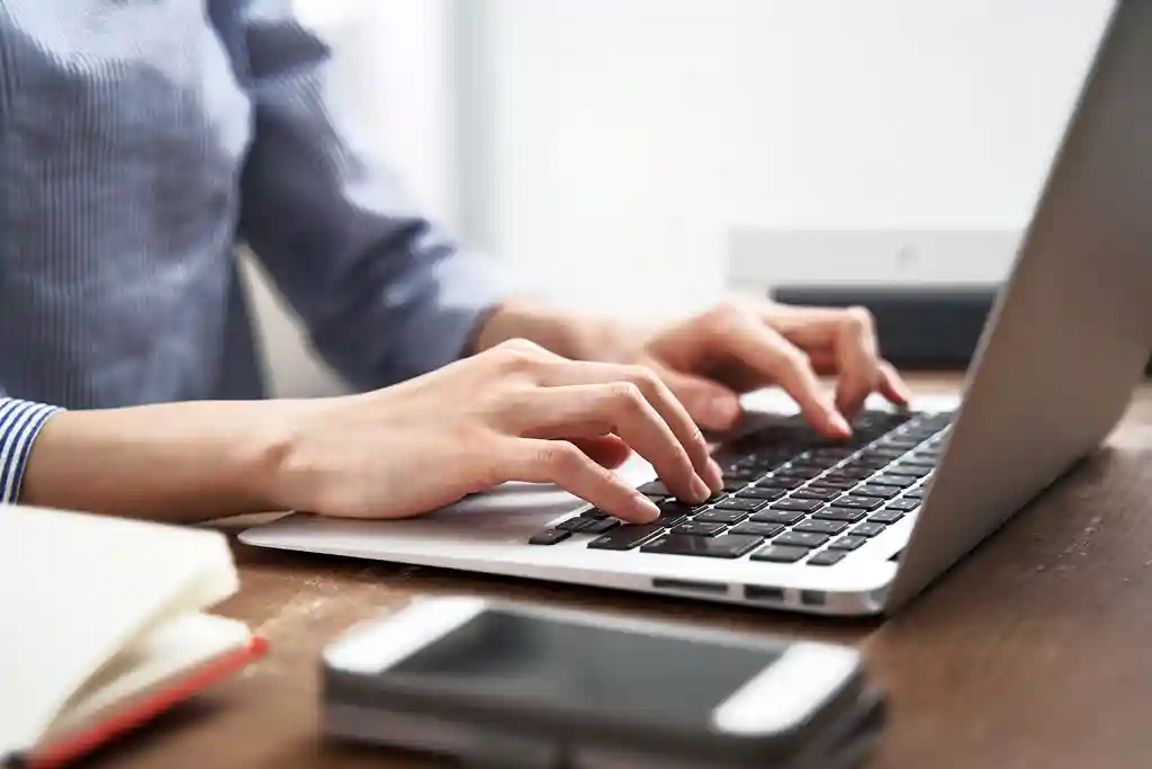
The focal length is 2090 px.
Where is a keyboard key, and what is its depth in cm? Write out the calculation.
Location: (703, 545)
Edge pixels: (640, 547), (763, 541)
Apparent size = sqrt((763 - 640)^2 + (547 - 541)^2) = 123 px
Real size ≈ 3.7 cm
Distance = focal length * real size / apparent size = 2090 * 3.7 / 123 = 62.9 cm
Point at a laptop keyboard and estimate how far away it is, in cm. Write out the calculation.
Location: (784, 494)
Edge pixels: (532, 543), (937, 457)
Apparent size = sqrt((937 - 532)^2 + (543 - 457)^2) = 414 px
Real size ≈ 13.9 cm
Distance = focal length * real size / apparent size = 2090 * 13.9 / 414 = 70.2 cm
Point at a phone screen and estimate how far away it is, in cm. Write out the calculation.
Location: (588, 667)
Edge pixels: (395, 667), (779, 656)
Apparent size = sqrt((779 - 395)^2 + (667 - 656)^2) = 384 px
Real size ≈ 9.4 cm
Distance = focal length * real size / apparent size = 2090 * 9.4 / 384 = 51.2 cm
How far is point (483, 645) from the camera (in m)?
0.530
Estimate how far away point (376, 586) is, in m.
0.643
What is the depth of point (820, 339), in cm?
92.4
